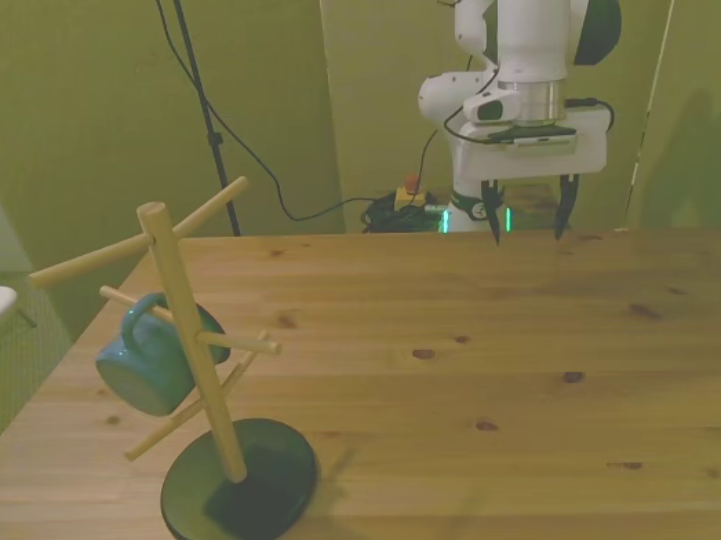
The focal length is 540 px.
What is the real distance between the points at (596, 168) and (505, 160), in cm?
12.2
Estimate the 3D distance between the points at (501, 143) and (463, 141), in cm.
5.0
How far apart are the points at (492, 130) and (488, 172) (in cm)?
5.9
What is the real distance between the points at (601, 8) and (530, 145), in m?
0.189
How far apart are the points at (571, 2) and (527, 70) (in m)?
0.088
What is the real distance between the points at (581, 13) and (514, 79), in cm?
13.7
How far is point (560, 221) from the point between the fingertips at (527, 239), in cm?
5.3
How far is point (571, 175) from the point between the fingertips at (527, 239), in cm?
10.8
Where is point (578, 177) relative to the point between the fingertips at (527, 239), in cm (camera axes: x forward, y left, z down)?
-5.3, -5.6, -8.0
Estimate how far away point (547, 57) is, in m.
0.635
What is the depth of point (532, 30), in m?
0.620
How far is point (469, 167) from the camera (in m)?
0.717
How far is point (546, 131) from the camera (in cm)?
68.5
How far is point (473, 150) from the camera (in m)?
0.707
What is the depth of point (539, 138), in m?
0.702
